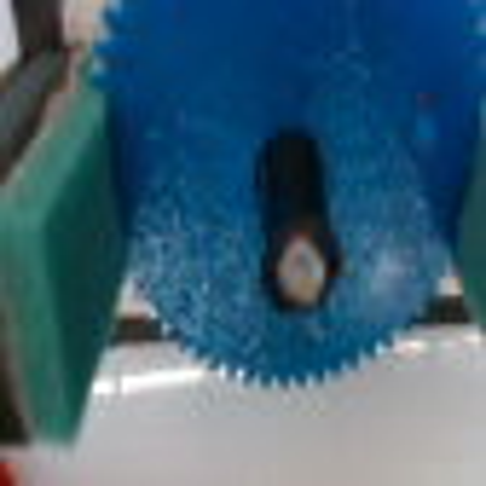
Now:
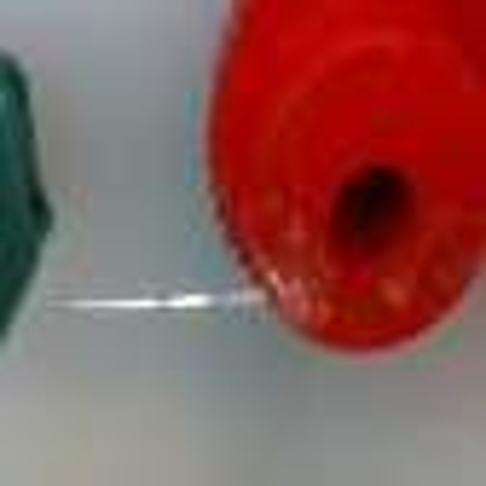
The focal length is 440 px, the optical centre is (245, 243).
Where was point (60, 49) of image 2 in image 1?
out of view
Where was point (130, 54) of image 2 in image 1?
out of view
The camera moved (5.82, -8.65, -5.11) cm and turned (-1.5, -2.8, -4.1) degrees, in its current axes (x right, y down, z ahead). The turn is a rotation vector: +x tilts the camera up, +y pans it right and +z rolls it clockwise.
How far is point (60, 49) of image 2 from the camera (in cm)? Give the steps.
Same point in image 1: out of view, so can't triangulate
Depth ≈ 28.1 cm
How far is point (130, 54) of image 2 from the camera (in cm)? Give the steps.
Same point in image 1: out of view, so can't triangulate
Depth ≈ 28.1 cm
